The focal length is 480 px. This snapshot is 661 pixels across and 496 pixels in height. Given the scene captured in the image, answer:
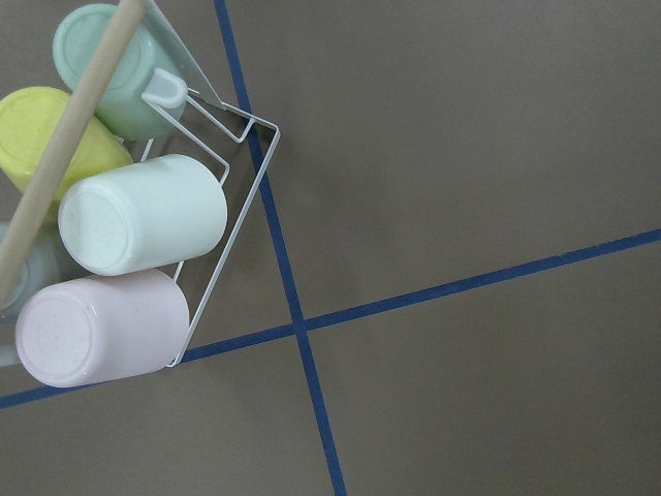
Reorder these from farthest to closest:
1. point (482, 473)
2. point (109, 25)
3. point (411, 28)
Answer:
point (411, 28), point (482, 473), point (109, 25)

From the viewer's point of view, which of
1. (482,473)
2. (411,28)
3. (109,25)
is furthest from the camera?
(411,28)

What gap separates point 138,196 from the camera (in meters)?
0.272

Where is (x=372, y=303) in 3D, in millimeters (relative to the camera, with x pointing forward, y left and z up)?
(417, -36, -45)

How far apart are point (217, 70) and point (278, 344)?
9.89 inches

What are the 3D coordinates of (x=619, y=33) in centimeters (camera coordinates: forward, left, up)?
(42.7, -25.8, 19.4)

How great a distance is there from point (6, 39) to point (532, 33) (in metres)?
0.480

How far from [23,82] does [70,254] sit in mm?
258

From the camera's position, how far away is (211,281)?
0.417 m

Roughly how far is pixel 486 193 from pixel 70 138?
0.321 metres

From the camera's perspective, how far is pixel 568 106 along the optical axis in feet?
1.390

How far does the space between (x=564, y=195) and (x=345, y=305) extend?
0.699ft

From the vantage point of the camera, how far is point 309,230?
0.422 metres

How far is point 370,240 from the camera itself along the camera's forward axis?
0.420 metres

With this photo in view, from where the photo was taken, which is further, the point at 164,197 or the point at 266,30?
the point at 266,30

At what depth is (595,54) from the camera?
0.426m

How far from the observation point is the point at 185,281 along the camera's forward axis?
0.421 meters

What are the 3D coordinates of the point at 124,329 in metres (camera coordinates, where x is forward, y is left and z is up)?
(0.274, 0.118, -0.045)

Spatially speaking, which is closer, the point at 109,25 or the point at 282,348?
the point at 109,25

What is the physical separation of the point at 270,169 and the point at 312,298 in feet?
0.392

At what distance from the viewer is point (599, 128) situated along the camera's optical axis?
42.2 cm

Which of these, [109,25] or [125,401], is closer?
[109,25]

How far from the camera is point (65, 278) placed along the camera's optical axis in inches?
11.53
